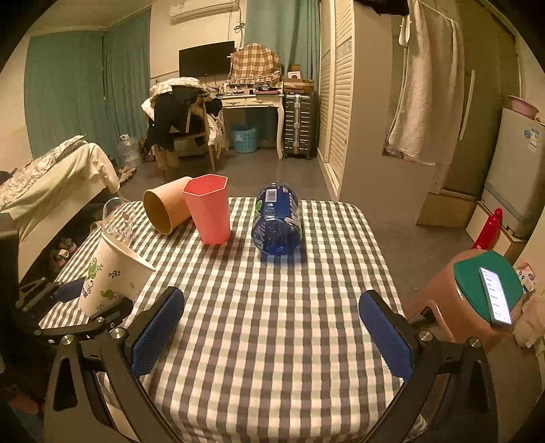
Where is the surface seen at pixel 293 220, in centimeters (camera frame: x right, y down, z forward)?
(2.6, -1.1, 26.7)

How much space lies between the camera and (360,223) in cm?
35.6

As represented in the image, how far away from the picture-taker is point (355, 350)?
0.179m

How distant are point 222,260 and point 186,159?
220.4cm

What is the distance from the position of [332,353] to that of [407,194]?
121.2 cm

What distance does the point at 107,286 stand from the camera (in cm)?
13.5

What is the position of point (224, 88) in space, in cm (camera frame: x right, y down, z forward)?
(-53.2, -153.9, 189.1)

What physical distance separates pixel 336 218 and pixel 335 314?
196 millimetres

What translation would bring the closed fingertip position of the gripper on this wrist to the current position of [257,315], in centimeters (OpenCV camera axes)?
(-1.9, 6.0, 9.0)

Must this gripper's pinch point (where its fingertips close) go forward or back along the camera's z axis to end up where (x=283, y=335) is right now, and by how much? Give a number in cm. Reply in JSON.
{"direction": "forward", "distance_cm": 6.9}

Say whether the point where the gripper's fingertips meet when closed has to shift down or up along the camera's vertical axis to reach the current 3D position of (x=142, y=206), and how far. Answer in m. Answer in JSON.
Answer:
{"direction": "up", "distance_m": 0.087}

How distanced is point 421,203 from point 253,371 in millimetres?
1379

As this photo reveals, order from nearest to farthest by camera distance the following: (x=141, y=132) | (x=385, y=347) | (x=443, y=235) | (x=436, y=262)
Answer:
(x=385, y=347) < (x=436, y=262) < (x=443, y=235) < (x=141, y=132)

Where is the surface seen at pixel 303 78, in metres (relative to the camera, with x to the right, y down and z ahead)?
(0.350, -1.713, 1.937)

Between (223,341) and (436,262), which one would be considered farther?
(436,262)

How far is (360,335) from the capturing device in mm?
191

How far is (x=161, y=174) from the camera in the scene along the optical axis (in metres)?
1.888

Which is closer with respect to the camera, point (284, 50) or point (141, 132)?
point (284, 50)

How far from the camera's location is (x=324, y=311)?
221 millimetres

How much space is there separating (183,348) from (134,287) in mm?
83

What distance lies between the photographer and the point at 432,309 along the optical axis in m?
0.338

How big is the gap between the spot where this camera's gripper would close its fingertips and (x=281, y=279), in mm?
136

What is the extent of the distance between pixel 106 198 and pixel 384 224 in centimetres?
211.3

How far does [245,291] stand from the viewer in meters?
0.246

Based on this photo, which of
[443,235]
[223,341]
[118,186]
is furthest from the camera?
[118,186]

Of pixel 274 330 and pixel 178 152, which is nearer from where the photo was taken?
pixel 274 330

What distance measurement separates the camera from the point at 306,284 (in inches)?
10.03
